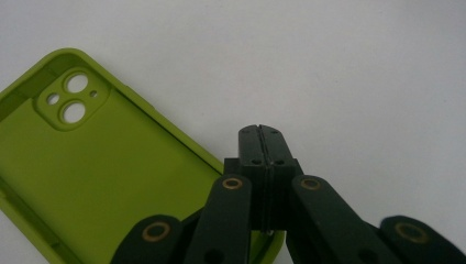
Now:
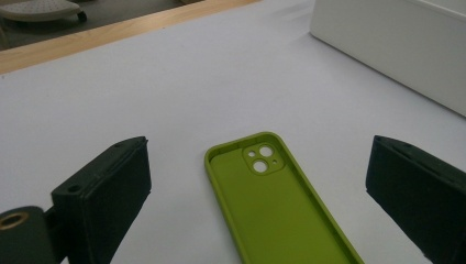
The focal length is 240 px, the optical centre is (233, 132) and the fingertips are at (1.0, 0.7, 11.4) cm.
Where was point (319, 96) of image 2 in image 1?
out of view
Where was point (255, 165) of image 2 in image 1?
[67, 114]
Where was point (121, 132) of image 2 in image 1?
out of view
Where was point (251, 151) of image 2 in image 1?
[51, 94]
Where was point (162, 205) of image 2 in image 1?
out of view
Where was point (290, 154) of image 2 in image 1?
[107, 74]
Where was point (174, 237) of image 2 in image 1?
out of view
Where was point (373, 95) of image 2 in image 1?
out of view
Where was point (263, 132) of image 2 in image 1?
[50, 54]
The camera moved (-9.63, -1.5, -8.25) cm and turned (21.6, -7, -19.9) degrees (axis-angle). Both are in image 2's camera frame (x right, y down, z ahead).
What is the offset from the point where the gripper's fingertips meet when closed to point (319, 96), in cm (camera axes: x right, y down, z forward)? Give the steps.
Match in image 1: out of view, so can't triangulate
Depth ≈ 28.6 cm
Right of the camera = (x − centre x) × depth ÷ focal length = (319 − 233) × 28.6 ÷ 240 = 10.2 cm
Down from the camera = (y − centre y) × depth ÷ focal length = (96 − 132) × 28.6 ÷ 240 = -4.3 cm
From the fingertips = (right, down, depth) − fingertips = (10.2, -4.3, 28.6) − (1.0, 0.7, 11.4) = (9.2, -5.0, 17.2) cm
Between the fingers? no
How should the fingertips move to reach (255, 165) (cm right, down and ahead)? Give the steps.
Match in image 1: (67, 114)
Lens distortion: small
Without the rotation = (67, 114) rotated by (-21.6, 7, 19.9) degrees = (106, 155)
Disparity in x = 106 − 255 = -149 px
Pixels from centre = 106 − 233 = -127 px
Depth = (focal length × move right − pixels from centre × move ahead) ÷ disparity = (240 × (-9.63) − (-127) × (-8.25)) ÷ (-149) = (-2311.2 − 1047.75) ÷ (-149) = -3358.95 ÷ (-149) = 22.5 cm
Right of the camera = (x − centre x) × depth ÷ focal length = (255 − 233) × 22.5 ÷ 240 = 2.1 cm
Down from the camera = (y − centre y) × depth ÷ focal length = (165 − 132) × 22.5 ÷ 240 = 3.1 cm
From the fingertips = (right, down, depth) − fingertips = (2.1, 3.1, 22.5) − (1.0, 0.7, 11.4) = (1.1, 2.4, 11.1) cm
Between the fingers? no
